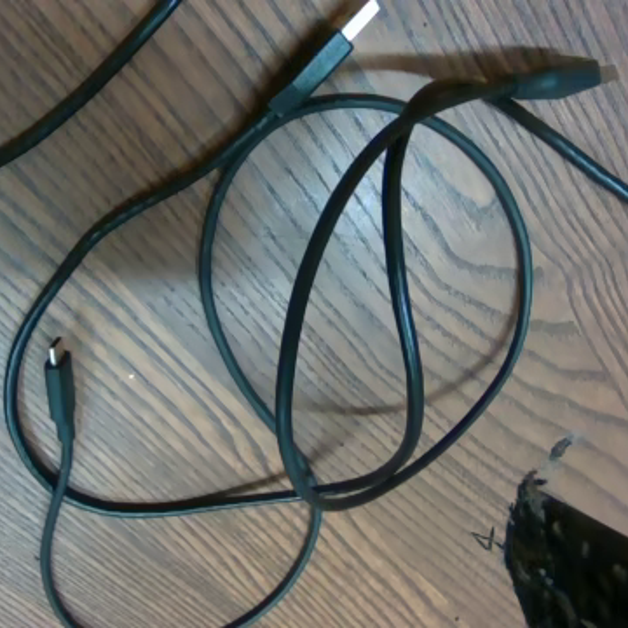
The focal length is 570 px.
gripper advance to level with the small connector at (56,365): 4.0in
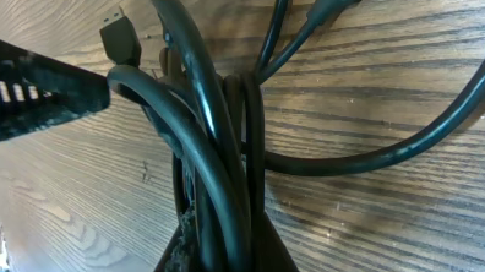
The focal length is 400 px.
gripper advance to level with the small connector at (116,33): 4.4in
